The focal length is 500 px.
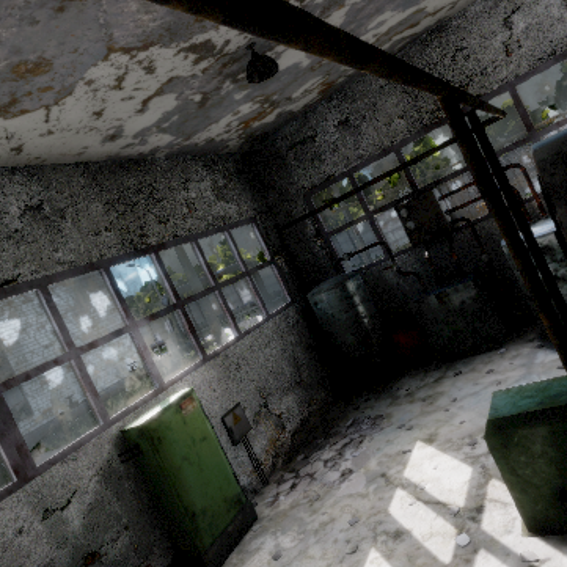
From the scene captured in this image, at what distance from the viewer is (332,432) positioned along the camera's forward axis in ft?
35.4

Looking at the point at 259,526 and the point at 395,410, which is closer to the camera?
the point at 259,526

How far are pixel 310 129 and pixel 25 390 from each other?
2629cm

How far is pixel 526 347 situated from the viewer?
1062 cm

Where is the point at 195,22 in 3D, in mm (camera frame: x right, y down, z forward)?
(-1112, -3247, 6156)

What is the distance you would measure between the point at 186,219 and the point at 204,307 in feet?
27.7

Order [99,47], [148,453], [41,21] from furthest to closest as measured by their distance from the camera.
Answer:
1. [148,453]
2. [99,47]
3. [41,21]

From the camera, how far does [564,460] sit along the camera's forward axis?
17.1 ft

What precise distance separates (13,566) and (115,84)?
615 centimetres

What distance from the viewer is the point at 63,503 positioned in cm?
647

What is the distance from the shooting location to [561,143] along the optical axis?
4.40m

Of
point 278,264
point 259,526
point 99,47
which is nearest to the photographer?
point 99,47

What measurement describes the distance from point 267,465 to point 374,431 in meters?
2.20

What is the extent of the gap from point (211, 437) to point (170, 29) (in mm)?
6150

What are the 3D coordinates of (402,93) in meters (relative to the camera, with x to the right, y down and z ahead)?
(2.70, -4.37, 11.68)

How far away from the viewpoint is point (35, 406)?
30.4 m

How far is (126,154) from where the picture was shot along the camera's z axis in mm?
9538

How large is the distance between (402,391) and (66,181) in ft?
26.6

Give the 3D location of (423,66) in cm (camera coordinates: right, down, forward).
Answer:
(308, -484, 1135)

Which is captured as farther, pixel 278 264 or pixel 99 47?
pixel 278 264

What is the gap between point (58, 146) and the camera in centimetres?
772

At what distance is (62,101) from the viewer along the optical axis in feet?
21.1
